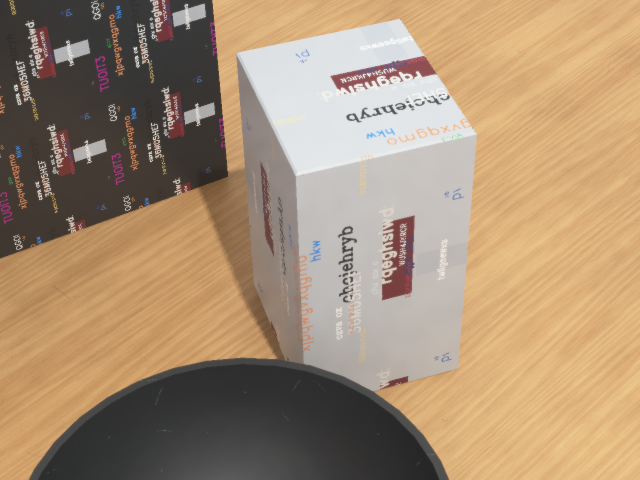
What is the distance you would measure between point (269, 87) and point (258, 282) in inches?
4.49

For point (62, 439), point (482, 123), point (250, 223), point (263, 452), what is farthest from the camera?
point (482, 123)

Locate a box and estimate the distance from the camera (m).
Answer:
(357, 202), 0.452 m

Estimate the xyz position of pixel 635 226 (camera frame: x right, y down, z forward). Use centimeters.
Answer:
(14.1, -0.6, 59.1)

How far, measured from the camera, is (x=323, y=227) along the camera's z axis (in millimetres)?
454

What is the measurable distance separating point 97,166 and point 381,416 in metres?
0.20

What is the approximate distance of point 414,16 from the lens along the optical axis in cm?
71.4

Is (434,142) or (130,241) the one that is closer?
(434,142)

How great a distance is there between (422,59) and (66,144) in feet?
0.56

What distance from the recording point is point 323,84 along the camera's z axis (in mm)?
469

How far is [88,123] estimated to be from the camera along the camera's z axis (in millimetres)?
561

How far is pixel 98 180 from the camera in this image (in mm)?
583

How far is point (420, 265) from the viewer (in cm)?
48.3

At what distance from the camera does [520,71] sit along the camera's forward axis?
2.220ft

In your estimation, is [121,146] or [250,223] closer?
[250,223]

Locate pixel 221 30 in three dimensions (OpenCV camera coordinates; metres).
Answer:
(-0.053, -0.113, 0.708)

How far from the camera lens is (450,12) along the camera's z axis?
716mm

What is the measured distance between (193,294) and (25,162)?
0.09m
